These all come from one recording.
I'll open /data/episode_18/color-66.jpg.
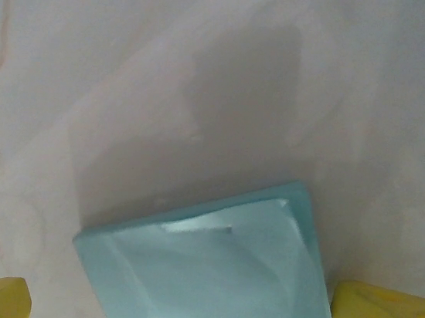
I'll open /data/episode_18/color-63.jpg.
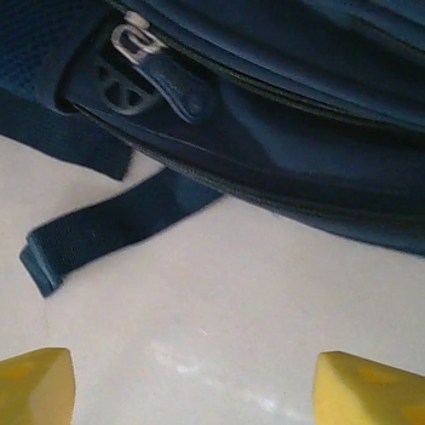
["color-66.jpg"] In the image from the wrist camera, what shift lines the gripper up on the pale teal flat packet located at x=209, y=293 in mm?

Slide 9mm right and 1mm down.

